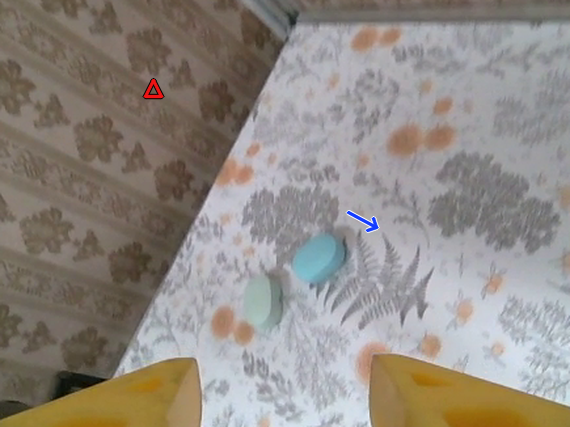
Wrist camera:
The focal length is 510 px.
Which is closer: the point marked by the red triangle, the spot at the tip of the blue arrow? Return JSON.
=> {"estimate": "spot at the tip of the blue arrow"}
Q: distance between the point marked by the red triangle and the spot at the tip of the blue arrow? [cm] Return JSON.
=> {"estimate_cm": 39.2}
